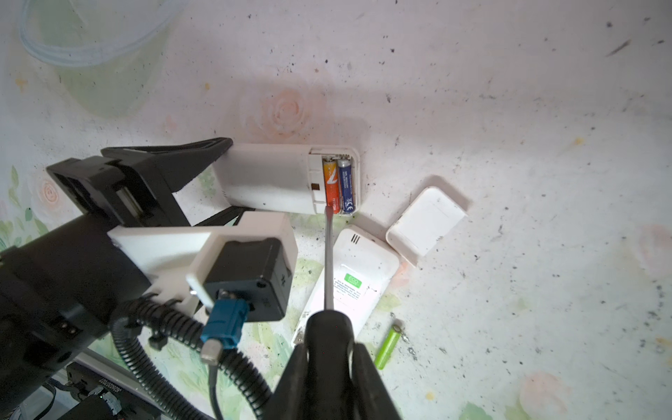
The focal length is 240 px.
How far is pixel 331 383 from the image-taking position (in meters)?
0.070

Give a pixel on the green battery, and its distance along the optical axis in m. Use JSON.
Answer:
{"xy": [387, 347], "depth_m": 0.214}

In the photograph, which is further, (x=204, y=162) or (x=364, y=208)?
(x=364, y=208)

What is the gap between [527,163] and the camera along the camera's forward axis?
0.164 m

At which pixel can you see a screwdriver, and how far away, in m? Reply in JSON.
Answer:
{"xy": [329, 261], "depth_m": 0.134}

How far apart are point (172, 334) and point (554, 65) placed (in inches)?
10.16

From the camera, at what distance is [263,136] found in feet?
0.718

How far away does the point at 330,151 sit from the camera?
17.2 cm

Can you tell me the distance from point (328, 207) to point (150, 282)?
12.1cm

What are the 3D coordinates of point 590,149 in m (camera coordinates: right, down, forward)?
(0.170, -0.044, 0.153)

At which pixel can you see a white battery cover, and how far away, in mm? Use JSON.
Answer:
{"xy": [426, 221], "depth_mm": 189}

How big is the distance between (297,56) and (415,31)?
93 mm

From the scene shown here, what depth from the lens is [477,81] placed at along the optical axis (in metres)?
0.163

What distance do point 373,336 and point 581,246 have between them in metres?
0.171

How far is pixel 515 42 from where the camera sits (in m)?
0.154

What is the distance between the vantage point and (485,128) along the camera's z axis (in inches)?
6.58

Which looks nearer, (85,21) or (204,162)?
(204,162)

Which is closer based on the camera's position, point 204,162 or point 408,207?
point 204,162

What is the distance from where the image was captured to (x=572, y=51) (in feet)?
0.481

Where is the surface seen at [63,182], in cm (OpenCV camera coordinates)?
(-15.1, -2.1, 13.4)
